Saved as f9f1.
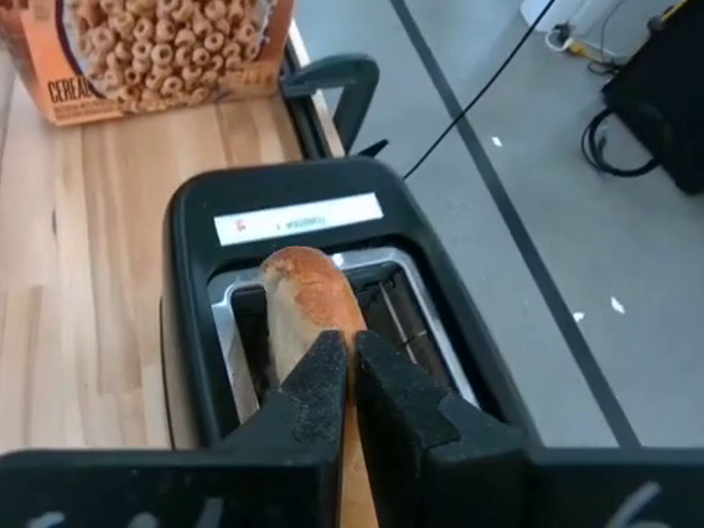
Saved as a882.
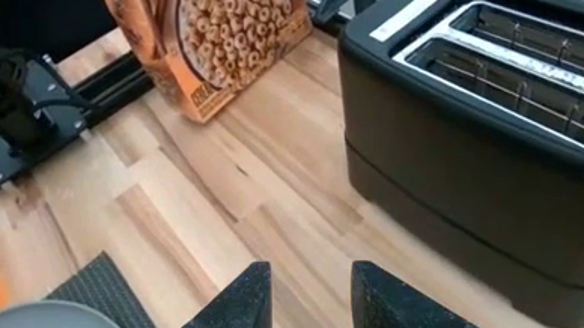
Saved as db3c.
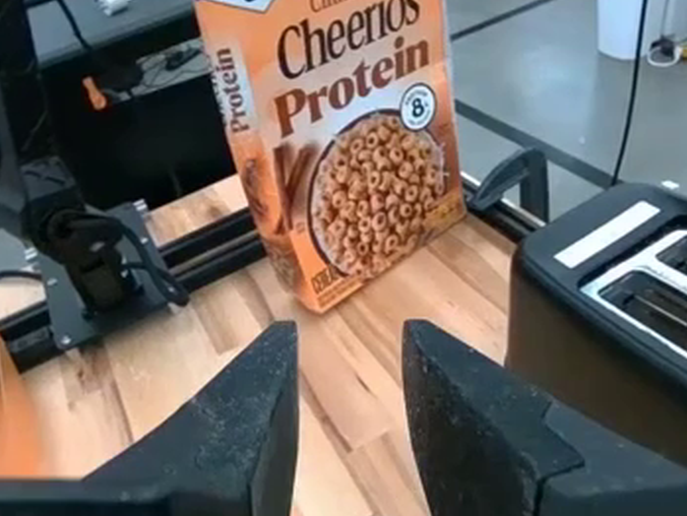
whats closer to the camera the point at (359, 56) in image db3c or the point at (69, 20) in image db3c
point at (359, 56) in image db3c
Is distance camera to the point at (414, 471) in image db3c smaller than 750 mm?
Yep
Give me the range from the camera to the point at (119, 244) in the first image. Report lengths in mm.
331
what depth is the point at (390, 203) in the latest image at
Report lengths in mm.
596
